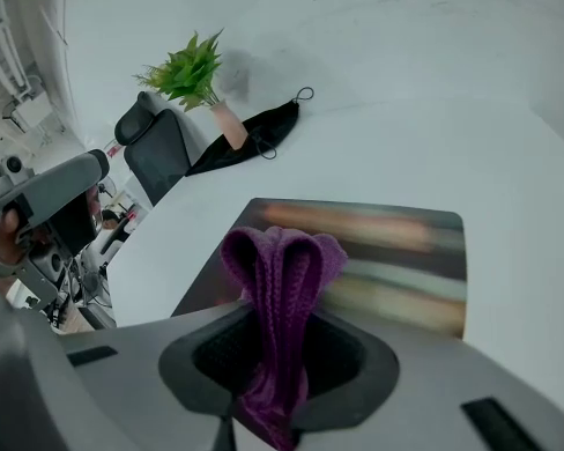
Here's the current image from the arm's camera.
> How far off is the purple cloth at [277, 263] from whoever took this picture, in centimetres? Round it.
9 centimetres from the camera.
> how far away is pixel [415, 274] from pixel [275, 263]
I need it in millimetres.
Estimated: 99 millimetres.
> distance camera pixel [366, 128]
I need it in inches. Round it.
About 10 inches.
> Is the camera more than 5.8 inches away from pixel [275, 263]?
no
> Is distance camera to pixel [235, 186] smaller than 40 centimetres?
yes
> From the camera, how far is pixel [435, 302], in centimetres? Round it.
Roughly 9 centimetres from the viewpoint.
